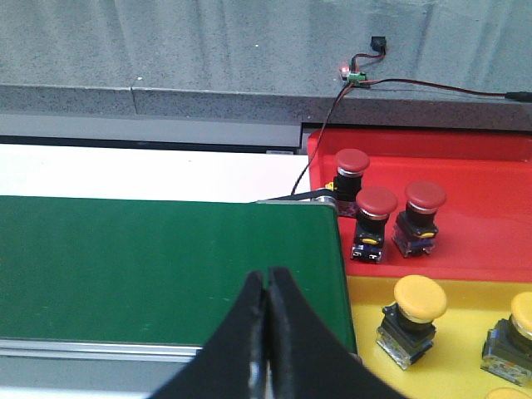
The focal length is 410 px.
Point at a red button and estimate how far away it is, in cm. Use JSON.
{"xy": [376, 199], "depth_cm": 38.5}
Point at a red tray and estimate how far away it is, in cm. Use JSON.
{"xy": [483, 169], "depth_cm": 54.8}
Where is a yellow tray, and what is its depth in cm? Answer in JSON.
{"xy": [447, 371], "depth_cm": 33.9}
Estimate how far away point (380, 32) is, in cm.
69.7
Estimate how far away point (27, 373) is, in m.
0.31
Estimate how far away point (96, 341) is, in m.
0.28
